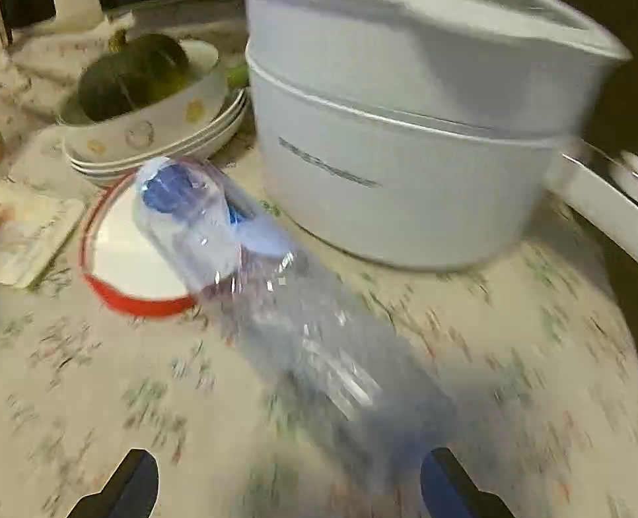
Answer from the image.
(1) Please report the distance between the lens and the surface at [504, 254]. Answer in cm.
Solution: I'd say 28.0 centimeters.
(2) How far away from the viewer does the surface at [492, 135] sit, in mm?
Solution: Roughly 171 millimeters.
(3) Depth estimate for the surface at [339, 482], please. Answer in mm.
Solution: It's 176 millimeters away.
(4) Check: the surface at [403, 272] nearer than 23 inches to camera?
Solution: Yes.
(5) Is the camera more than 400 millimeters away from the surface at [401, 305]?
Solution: No.
